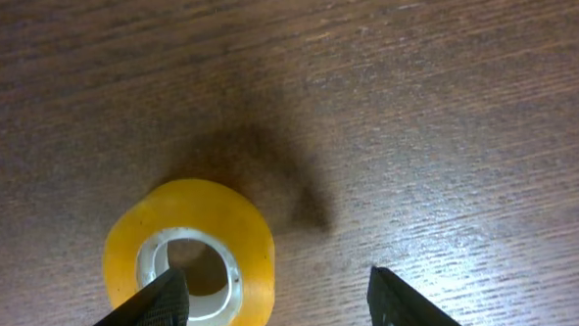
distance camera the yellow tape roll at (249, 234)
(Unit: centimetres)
I'd say 9.6cm.
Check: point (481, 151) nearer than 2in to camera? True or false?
False.
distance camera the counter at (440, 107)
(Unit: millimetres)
Roughly 106mm from the viewpoint.
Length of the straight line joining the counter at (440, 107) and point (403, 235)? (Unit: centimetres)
Around 4.6cm.
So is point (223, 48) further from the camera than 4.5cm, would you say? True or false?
True.
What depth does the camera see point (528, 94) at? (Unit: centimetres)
Close to 10.6cm.
